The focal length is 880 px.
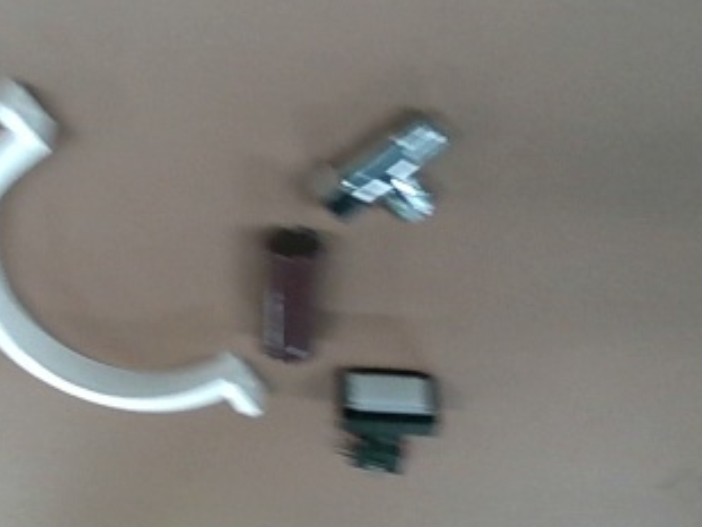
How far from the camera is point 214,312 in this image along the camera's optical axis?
0.446 meters

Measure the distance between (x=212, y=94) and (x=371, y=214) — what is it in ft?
0.307

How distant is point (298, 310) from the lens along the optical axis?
421mm

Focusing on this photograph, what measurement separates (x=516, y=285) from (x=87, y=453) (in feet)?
0.843

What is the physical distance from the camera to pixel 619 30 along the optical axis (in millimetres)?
382

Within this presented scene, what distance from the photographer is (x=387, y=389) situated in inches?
17.88

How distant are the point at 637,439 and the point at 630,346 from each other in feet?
0.212

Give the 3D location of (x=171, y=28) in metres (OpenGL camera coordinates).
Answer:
(-0.077, 0.100, -0.371)

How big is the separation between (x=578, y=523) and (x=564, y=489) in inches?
1.20

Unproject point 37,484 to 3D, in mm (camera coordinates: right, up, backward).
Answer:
(-187, -132, -503)

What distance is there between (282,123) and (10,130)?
0.396 ft

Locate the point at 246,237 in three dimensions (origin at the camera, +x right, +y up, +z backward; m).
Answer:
(-0.051, 0.012, -0.424)

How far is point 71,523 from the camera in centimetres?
52.1

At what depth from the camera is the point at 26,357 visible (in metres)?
0.431

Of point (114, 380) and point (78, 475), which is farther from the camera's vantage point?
point (78, 475)

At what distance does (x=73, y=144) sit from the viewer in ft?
1.298

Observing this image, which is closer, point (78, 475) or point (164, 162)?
point (164, 162)

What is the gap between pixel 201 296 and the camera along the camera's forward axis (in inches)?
17.35

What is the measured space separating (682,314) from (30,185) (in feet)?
1.070

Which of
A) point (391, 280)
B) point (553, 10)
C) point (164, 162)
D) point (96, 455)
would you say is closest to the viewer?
point (553, 10)

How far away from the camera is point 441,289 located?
0.444m

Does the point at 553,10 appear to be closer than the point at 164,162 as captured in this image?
Yes

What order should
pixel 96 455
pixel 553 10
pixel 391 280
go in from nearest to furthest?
1. pixel 553 10
2. pixel 391 280
3. pixel 96 455
